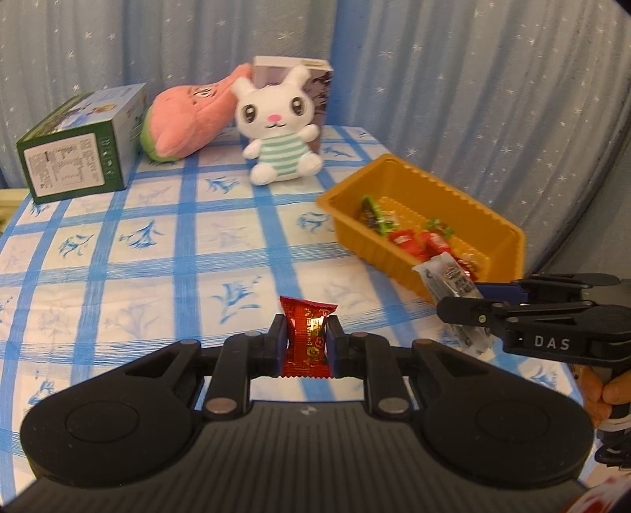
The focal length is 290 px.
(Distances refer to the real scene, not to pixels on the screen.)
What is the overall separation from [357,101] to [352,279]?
55.9cm

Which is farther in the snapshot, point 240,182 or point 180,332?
point 240,182

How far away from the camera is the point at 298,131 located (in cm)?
43.4

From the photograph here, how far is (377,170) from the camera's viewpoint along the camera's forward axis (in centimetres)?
44.0

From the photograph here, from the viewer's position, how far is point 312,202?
45.4 centimetres

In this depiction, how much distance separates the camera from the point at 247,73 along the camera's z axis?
1.409 ft

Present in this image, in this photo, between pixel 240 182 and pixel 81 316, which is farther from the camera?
pixel 240 182

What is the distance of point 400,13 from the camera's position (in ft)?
1.69

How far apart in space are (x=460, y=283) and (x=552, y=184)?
108.6 centimetres

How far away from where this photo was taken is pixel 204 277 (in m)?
0.33

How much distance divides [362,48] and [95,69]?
70.3 cm

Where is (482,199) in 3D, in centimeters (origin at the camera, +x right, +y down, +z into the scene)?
(63.5, -18.5, 93.1)

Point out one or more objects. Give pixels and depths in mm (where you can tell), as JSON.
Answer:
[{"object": "blue-checked cloth", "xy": [158, 253], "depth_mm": 339}, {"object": "green box", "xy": [81, 145], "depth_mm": 335}, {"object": "pink plush", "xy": [185, 118], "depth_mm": 431}, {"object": "clear sesame pack", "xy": [449, 278]}, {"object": "white bunny", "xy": [277, 130], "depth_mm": 421}, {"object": "orange tray", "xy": [402, 175], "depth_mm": 462}]

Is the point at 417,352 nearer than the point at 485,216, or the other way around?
the point at 417,352

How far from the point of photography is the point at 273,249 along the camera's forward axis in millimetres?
373

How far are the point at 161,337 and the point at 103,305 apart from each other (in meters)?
0.09

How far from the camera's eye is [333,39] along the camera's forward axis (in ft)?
1.94

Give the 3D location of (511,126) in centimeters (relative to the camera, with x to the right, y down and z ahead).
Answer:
(65.5, -39.9, 72.2)
